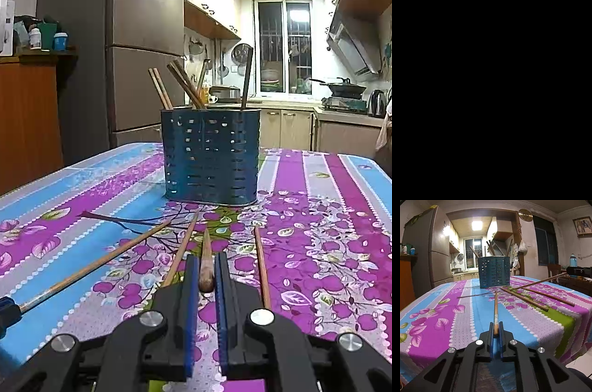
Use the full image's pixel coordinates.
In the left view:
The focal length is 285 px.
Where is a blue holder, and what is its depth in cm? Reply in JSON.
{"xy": [211, 158], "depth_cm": 40.0}
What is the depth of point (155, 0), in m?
1.091
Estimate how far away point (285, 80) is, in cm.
345.2
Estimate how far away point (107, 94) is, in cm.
102.1
